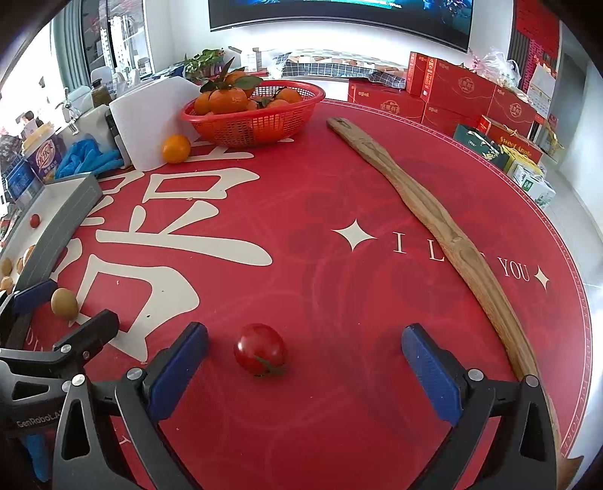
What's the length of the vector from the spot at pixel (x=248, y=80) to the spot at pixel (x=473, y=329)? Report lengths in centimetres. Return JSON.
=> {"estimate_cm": 31.1}
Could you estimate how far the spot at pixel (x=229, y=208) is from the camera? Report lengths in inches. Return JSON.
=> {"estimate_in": 6.7}
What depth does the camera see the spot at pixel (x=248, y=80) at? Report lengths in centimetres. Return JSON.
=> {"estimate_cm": 20.2}
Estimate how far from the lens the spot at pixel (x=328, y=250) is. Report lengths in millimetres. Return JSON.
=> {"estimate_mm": 145}
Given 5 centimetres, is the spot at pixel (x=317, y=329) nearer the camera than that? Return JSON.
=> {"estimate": false}
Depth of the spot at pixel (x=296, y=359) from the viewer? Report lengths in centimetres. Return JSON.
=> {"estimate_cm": 10.6}
